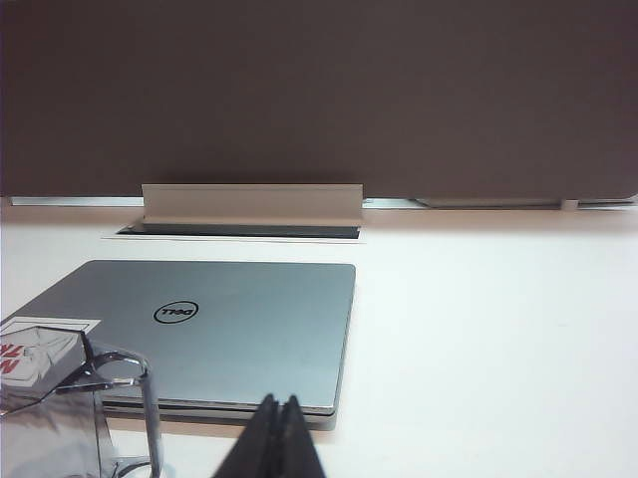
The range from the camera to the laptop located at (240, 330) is 39.5 centimeters.
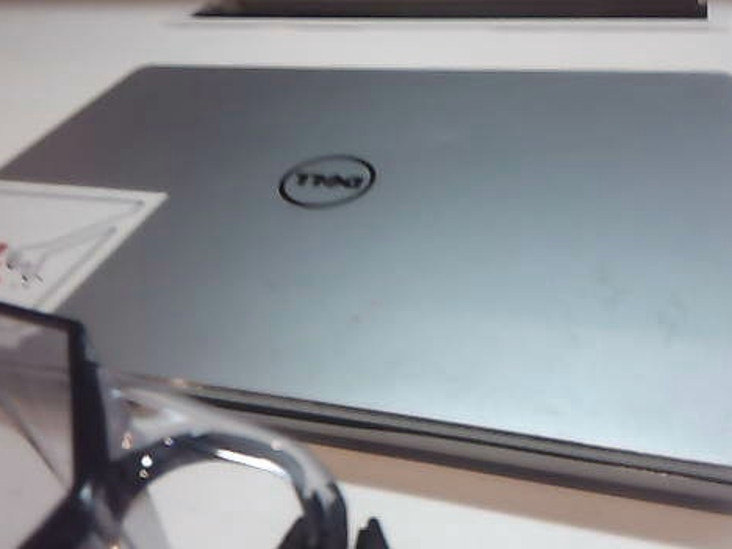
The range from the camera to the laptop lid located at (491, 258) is 23.8 centimeters.
